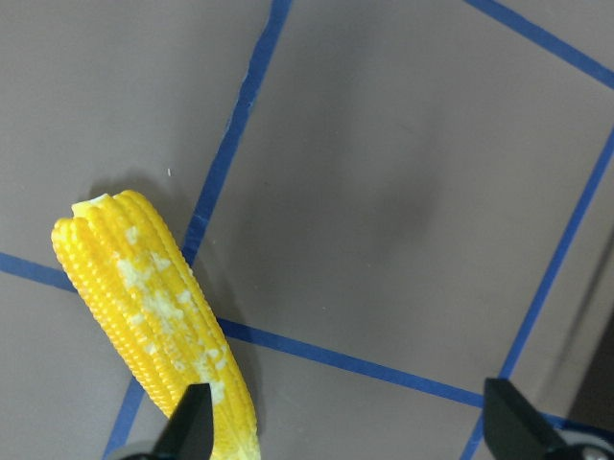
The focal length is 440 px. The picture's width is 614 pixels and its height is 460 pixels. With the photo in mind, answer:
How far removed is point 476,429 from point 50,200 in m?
0.326

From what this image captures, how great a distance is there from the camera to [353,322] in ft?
0.961

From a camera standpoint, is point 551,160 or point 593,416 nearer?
point 551,160

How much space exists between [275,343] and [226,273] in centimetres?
5.6

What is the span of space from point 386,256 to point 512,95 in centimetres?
13.1

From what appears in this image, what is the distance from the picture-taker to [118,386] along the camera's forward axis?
10.59 inches

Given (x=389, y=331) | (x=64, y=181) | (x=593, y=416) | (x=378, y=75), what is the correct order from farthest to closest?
(x=593, y=416)
(x=389, y=331)
(x=378, y=75)
(x=64, y=181)

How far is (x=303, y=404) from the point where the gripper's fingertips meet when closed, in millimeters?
150

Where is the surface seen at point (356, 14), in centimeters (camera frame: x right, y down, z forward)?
(2.7, -12.4, 25.4)

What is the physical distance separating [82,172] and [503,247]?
0.268 m

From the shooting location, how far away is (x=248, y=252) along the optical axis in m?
0.269

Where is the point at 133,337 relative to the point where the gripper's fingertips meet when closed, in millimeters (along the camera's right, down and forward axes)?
(-99, -5, 59)

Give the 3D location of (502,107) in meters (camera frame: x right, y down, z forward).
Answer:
(0.123, -0.080, 0.285)

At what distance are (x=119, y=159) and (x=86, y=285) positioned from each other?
7.2 cm

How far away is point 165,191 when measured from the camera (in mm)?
251

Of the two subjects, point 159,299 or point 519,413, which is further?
point 159,299

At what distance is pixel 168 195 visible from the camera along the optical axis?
0.252 m

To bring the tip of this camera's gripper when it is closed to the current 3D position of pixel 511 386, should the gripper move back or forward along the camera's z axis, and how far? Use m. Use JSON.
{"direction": "back", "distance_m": 0.023}

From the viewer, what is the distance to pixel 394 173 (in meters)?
0.278

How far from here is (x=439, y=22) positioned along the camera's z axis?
26.5 centimetres

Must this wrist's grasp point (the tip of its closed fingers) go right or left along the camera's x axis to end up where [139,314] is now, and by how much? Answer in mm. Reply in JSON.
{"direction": "left", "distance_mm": 95}

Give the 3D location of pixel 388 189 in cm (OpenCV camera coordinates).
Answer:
(4.9, -2.7, 27.9)

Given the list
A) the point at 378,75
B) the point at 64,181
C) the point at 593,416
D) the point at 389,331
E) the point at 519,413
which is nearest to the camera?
the point at 519,413

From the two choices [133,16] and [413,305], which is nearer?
[133,16]

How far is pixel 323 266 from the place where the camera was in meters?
0.281

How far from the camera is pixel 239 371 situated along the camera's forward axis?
0.849 feet

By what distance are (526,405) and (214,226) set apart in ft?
0.614
